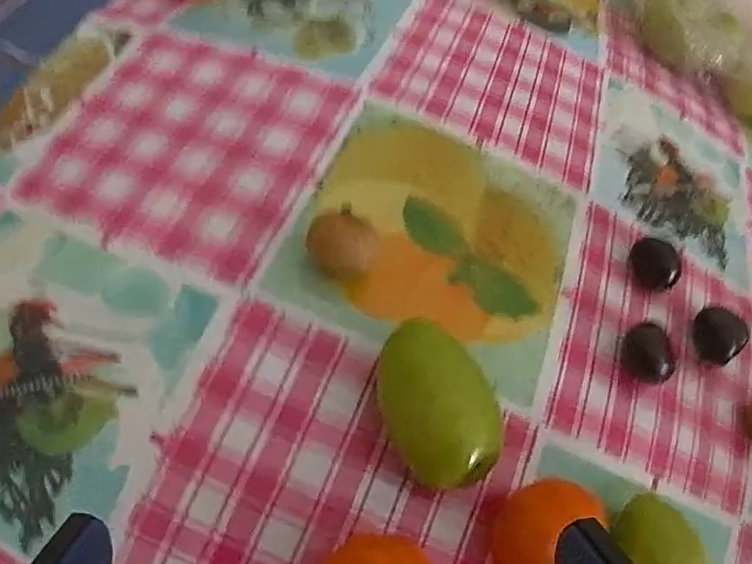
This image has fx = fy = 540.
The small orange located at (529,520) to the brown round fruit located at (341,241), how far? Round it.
11 centimetres
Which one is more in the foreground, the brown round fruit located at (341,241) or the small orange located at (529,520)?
the small orange
